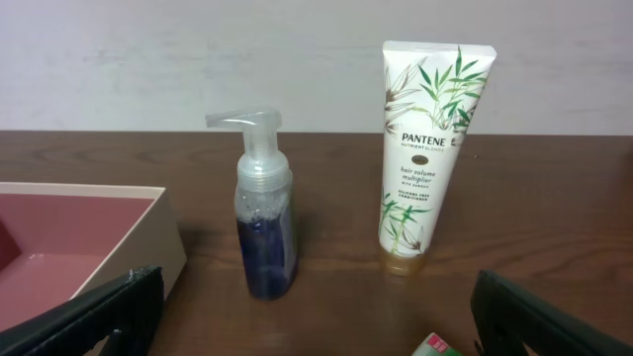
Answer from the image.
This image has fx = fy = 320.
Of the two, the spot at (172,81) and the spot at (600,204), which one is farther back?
The spot at (172,81), I'd say.
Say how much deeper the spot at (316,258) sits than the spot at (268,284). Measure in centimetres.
Depth difference is 5.5 cm.
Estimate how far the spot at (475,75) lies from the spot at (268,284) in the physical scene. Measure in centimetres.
Looks like 23.1 cm.
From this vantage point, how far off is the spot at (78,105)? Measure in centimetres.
It's about 62.0 cm away.
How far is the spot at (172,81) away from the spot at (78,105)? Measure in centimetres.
Estimated: 20.8 cm.
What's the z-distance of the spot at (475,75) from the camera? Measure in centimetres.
It's 21.8 cm away.
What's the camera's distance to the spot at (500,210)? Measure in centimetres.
That's 40.3 cm.
